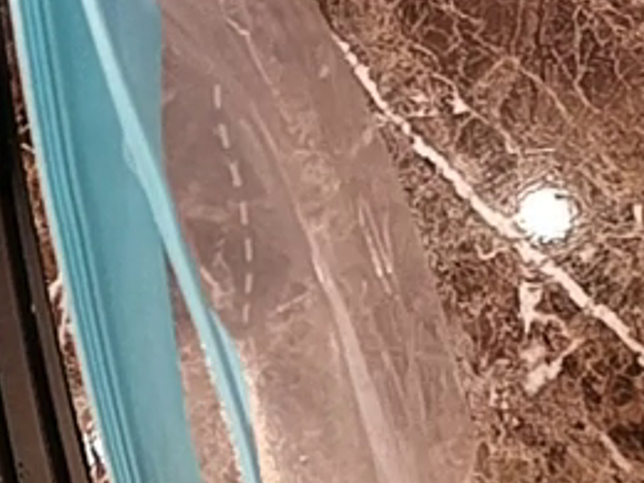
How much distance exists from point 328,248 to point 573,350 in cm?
11.3

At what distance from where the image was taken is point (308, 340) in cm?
35.1

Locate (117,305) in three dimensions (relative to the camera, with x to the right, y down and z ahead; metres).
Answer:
(-0.021, 0.007, 0.086)

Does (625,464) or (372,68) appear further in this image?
(372,68)

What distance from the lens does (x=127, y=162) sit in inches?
3.25

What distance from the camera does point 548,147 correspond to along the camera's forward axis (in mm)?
344

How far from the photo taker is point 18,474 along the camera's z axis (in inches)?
14.74

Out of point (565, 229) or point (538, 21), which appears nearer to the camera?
point (565, 229)

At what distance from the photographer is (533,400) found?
309 mm

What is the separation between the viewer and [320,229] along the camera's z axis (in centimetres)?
36.9

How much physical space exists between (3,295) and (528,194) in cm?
26.4

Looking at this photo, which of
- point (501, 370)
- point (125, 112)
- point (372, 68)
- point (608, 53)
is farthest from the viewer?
point (372, 68)

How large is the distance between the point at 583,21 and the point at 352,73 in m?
0.11

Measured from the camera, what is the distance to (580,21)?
36.1cm

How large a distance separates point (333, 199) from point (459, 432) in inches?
4.62

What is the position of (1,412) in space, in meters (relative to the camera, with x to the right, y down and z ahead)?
(-0.158, 0.088, 0.398)

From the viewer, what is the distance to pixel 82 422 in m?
0.37

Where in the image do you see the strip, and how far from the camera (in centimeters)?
[70,23], 7.6 centimeters
